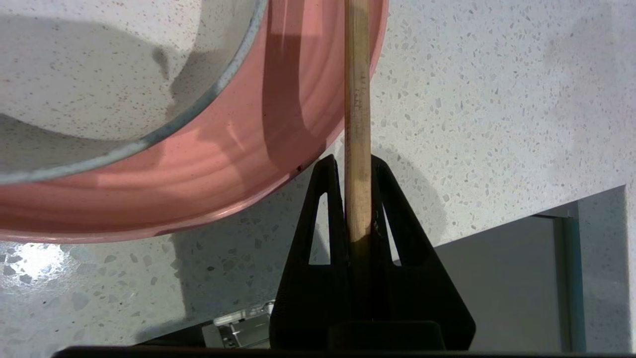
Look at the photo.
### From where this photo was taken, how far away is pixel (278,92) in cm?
About 13.7 cm

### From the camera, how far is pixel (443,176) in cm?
About 19.1 cm

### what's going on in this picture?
a black gripper is over a wooden stick, next to a pink round dish with a grey-rimmed, clear-looking piece on it, all on a pale speckled counter.

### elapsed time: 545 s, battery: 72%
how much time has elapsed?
545 seconds have elapsed.

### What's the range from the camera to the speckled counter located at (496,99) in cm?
About 21.2 cm

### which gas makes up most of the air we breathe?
nitrogen

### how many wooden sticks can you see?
there's one wooden stick.

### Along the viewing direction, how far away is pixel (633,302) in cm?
About 31.1 cm

